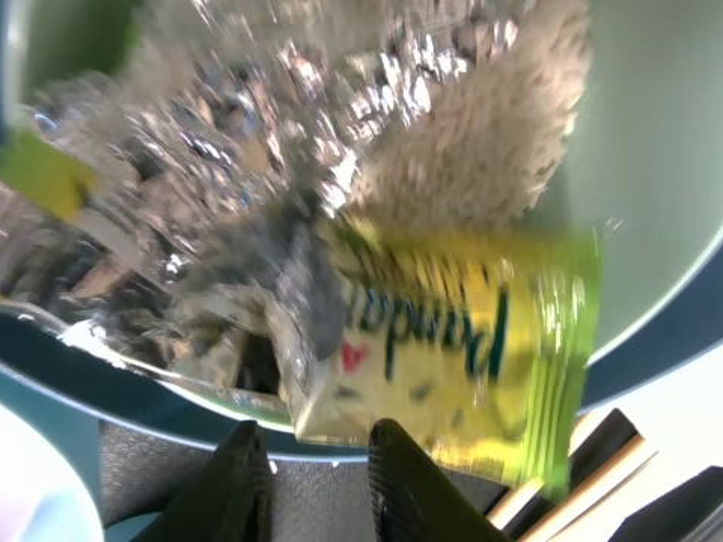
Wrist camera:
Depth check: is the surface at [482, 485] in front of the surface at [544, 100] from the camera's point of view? no
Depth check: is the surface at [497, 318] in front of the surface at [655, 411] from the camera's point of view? yes
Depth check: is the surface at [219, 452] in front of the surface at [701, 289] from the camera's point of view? yes
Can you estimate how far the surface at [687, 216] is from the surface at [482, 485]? around 5.4 in
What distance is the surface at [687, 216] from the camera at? around 3.9 in
